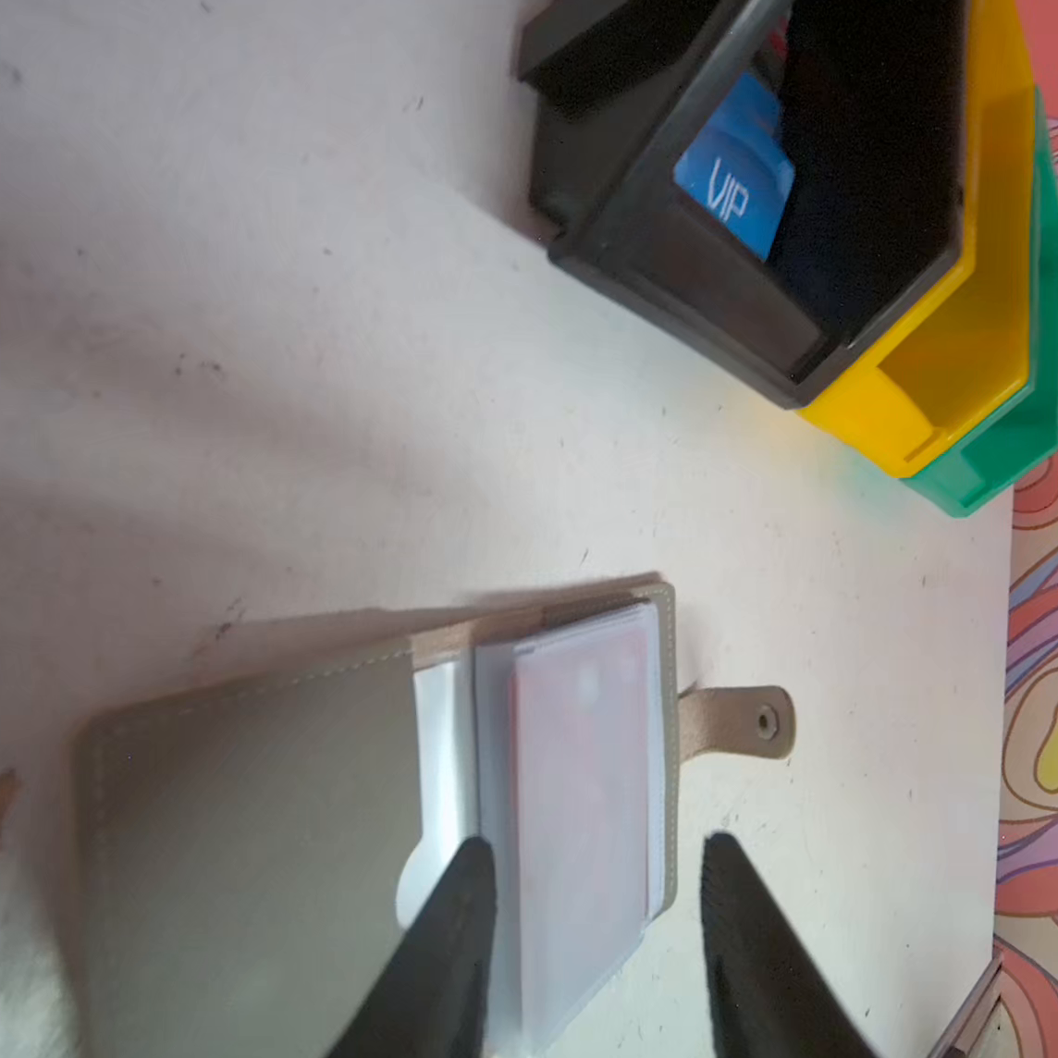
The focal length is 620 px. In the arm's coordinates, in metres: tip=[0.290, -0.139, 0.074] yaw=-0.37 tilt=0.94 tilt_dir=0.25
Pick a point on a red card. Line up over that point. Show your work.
Red card: pixel (580, 762)
Spot straight below the gripper: (394, 783)
Error right in the image ~ 0.052 m
Error up in the image ~ -0.008 m (measured in the arm's xy plane; from this camera angle, the point appears above the landing spot)
Image right, in the arm's axes = (cos(yaw), sin(yaw)) = (cos(-0.37), sin(-0.37)) = (0.932, -0.362)
Image up, in the arm's axes = (-sin(yaw), cos(yaw)) = (0.362, 0.932)
Move = error right * image right + error up * image up = 0.052 * (0.932, -0.362) + (-0.008) * (0.362, 0.932) = (0.046, -0.026) m
Goal = tip + move = (0.290, -0.139) + (0.046, -0.026) = (0.336, -0.165) m
Distance to move = sqrt(0.046**2 + (-0.026)**2) = 0.053 m
Already lined up (within 0.02 m)? 0.053 >= 0.02, so no
